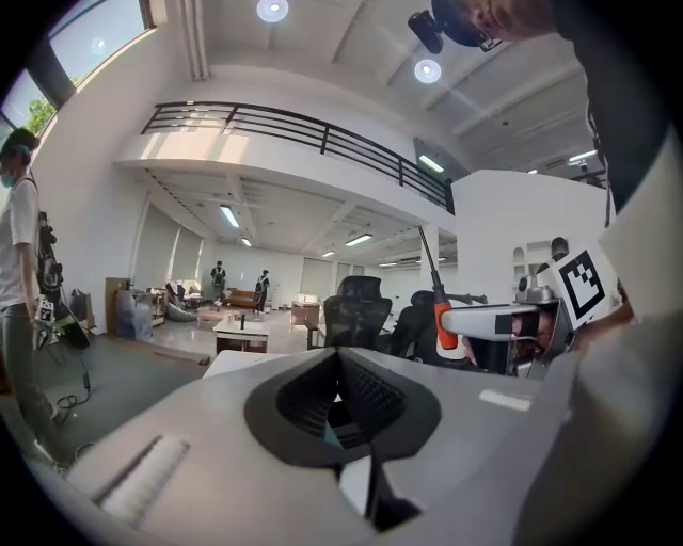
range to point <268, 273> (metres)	5.641
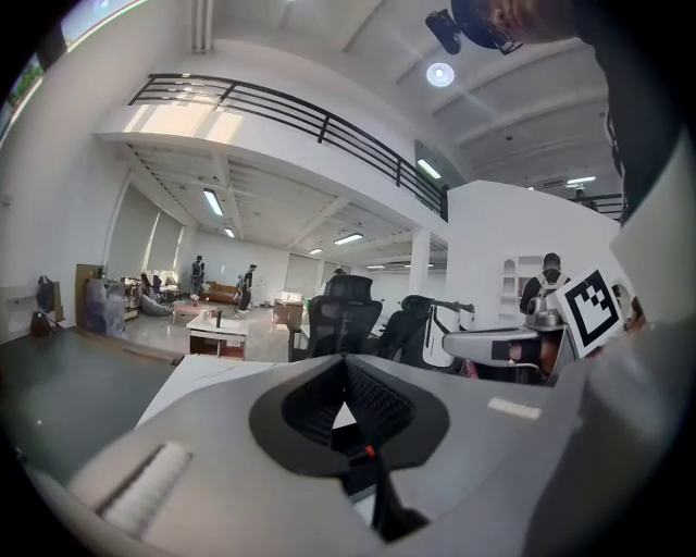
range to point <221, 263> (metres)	5.047
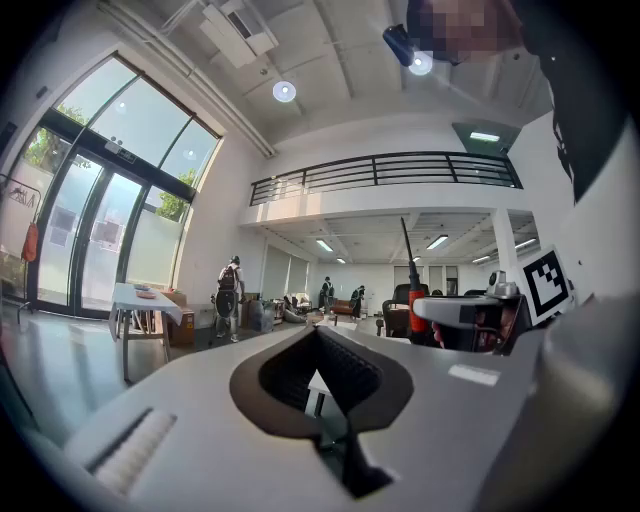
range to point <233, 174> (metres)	3.316
